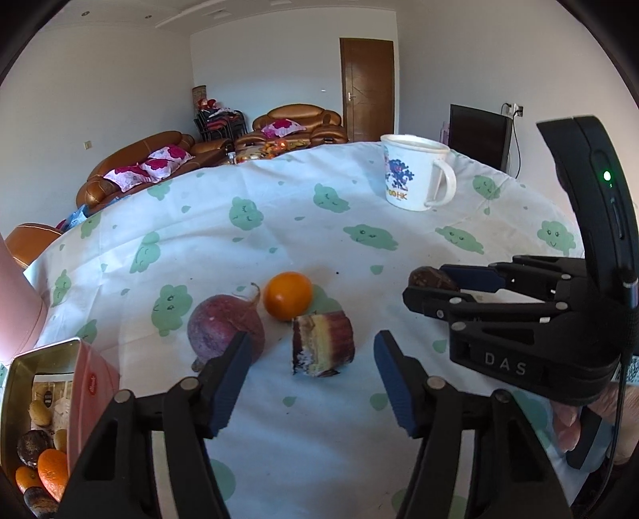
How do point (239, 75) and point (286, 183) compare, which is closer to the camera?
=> In the depth comparison of point (239, 75) and point (286, 183), the closer one is point (286, 183).
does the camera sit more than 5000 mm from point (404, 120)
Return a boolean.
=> false
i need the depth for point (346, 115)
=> From the look of it, point (346, 115) is 3465 mm from the camera.
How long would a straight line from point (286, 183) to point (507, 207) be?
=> A string stretched from point (286, 183) to point (507, 207) would measure 338 mm.
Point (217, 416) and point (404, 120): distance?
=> Point (217, 416) and point (404, 120) sit about 4259 mm from each other.
